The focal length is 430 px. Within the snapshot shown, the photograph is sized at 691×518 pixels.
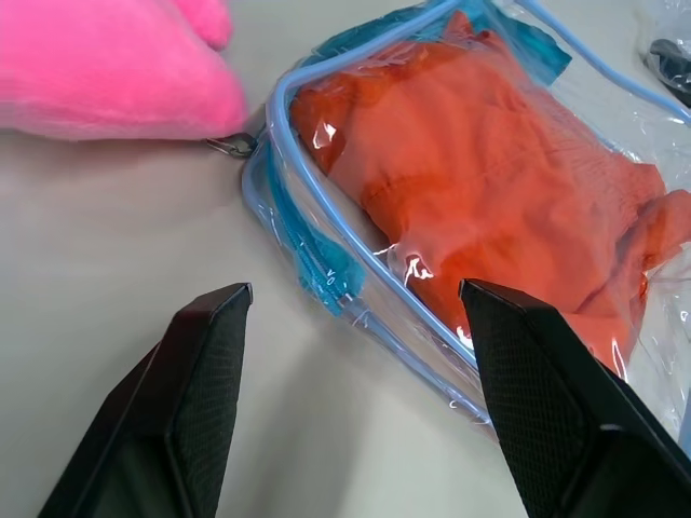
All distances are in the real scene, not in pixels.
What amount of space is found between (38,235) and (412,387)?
117mm

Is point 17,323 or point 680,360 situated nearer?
point 17,323

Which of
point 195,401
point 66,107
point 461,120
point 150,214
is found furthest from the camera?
point 461,120

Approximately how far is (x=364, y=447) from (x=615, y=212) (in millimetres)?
169

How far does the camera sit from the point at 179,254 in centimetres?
12.7

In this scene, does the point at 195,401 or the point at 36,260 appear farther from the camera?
the point at 36,260

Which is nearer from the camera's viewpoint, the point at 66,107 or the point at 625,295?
the point at 66,107

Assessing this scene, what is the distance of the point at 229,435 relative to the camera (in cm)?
8.4

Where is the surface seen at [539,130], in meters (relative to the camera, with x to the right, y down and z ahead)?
(0.094, -0.060, 0.196)

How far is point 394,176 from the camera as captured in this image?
151mm

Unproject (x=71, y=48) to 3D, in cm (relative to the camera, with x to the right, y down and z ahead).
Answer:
(-5.9, -4.7, 9.3)

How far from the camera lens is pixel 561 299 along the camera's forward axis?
0.161m

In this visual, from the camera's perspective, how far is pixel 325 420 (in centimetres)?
11.9

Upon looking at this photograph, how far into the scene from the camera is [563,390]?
0.199ft

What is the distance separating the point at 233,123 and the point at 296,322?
66 mm

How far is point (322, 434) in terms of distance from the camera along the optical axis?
0.117 meters

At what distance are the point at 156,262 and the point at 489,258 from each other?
0.366 feet

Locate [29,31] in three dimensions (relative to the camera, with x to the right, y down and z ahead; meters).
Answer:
(-0.064, -0.047, 0.087)

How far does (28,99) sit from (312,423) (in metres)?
0.104

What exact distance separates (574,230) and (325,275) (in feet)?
0.364

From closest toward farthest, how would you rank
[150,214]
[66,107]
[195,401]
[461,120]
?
[195,401] → [66,107] → [150,214] → [461,120]

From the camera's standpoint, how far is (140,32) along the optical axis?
10.4 cm

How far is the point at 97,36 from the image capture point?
9.7 cm
